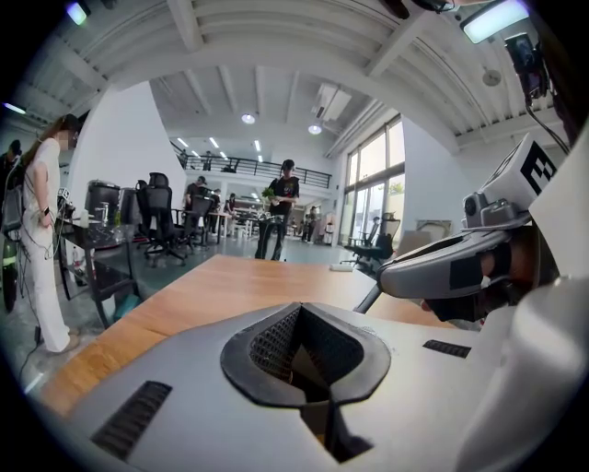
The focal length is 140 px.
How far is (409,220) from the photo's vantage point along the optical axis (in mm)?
2371

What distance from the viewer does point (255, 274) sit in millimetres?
657

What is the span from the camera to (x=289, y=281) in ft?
2.08

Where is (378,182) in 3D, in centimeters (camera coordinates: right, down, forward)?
(245.3, -158.4, 369.6)

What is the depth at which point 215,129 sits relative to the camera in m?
4.88

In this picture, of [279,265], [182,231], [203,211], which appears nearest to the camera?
[279,265]

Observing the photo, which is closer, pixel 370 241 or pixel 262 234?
pixel 262 234

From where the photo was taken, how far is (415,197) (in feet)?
7.29

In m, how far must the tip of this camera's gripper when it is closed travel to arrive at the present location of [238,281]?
0.52

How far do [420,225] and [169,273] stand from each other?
12.628ft

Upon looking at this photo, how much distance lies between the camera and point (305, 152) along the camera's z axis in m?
5.70

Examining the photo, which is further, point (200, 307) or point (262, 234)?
point (262, 234)

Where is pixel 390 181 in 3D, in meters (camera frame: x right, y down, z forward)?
(2.564, -1.469, 3.263)

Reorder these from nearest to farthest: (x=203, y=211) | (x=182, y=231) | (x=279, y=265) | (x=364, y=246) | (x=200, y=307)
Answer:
(x=200, y=307) < (x=279, y=265) < (x=182, y=231) < (x=203, y=211) < (x=364, y=246)

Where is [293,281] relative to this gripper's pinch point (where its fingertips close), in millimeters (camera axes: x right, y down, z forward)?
(-27, 169, 528)

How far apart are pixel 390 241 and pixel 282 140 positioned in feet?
19.50

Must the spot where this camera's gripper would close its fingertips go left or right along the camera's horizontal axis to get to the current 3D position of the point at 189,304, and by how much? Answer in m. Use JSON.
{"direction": "left", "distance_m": 0.321}

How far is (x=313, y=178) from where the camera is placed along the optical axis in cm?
582.1

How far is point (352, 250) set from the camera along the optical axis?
254.4cm

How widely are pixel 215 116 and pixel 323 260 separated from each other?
732.2 cm

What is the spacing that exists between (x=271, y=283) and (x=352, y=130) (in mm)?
5557

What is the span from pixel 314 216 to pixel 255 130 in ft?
15.25

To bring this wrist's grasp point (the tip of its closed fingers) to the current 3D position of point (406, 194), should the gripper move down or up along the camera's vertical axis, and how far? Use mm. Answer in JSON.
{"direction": "up", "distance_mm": 913}

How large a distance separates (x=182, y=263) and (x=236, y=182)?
472.8 cm

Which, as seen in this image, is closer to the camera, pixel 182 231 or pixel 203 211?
pixel 182 231

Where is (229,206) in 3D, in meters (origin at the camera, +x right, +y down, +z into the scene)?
(-2.239, -0.950, 4.301)

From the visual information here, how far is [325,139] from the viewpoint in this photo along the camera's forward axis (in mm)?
5611
